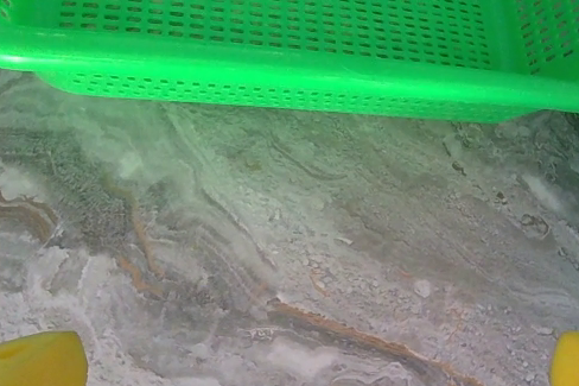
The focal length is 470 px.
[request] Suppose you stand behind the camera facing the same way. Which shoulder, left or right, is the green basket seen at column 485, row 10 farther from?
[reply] Left
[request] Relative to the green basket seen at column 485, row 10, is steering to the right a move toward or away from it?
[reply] Toward
